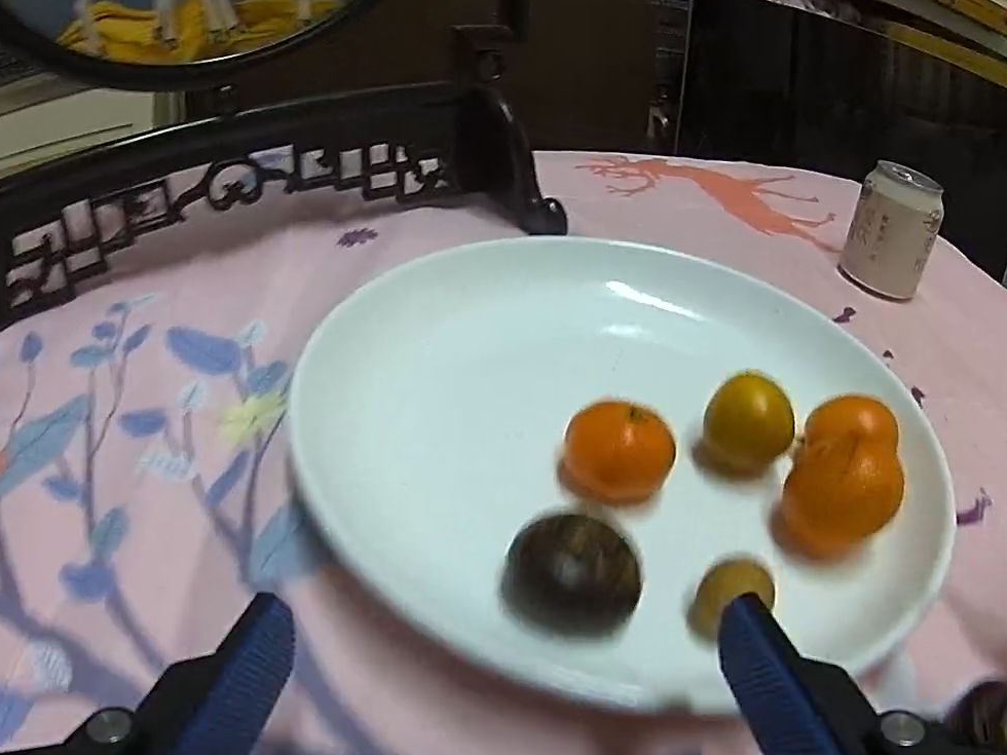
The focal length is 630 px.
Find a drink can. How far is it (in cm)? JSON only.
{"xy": [892, 230], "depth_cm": 36.2}
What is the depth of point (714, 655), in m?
0.175
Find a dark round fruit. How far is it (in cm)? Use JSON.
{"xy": [571, 574], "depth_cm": 16.8}
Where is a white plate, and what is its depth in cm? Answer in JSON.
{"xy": [463, 353], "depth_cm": 28.0}
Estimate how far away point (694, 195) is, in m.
0.491
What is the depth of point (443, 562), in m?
0.195
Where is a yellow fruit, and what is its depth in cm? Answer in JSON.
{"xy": [748, 420], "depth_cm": 22.2}
